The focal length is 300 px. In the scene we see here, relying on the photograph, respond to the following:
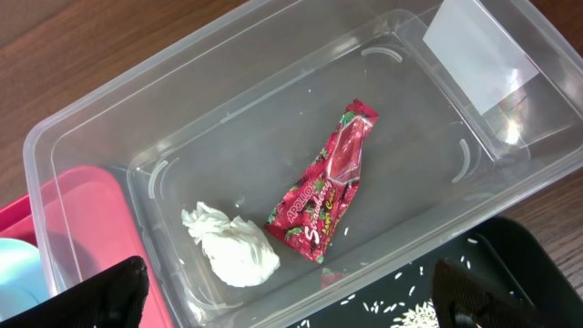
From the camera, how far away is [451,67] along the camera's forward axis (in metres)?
0.237

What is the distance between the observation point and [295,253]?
0.249 m

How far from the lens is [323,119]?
0.898 feet

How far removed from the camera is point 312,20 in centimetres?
23.7

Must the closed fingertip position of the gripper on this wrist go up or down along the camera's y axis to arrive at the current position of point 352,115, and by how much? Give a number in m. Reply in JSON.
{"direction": "up", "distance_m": 0.075}

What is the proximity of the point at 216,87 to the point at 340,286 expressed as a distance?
0.610ft

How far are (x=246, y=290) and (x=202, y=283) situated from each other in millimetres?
39

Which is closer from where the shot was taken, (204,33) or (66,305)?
(66,305)

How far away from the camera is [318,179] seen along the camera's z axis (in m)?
0.246

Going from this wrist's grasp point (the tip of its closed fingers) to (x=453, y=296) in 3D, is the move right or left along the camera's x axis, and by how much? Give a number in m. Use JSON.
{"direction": "right", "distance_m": 0.047}

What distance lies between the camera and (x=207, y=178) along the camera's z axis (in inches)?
10.90

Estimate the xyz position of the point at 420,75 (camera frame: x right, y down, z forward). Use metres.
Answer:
(0.121, -0.081, 0.270)

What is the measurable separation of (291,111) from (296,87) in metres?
0.025

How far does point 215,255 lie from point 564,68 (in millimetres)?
245

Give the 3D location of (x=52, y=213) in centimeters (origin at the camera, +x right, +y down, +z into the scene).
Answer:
(-15.0, 3.2, 18.5)

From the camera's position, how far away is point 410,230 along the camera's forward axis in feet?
0.772

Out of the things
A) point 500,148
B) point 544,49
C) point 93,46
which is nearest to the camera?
point 544,49

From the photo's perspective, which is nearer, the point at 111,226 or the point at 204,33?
the point at 204,33

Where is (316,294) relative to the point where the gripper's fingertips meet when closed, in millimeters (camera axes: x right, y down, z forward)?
(15, 34, 58)

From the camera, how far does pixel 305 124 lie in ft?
0.903

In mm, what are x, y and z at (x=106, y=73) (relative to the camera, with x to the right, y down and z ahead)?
(-206, -101, 330)

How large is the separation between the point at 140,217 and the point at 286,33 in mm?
206

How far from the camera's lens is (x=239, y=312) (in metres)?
0.241

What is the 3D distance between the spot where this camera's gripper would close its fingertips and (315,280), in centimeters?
15.2

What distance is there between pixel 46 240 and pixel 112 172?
0.103 metres

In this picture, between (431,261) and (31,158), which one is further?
(431,261)

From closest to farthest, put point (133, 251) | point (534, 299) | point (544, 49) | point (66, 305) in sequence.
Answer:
point (66, 305)
point (544, 49)
point (534, 299)
point (133, 251)
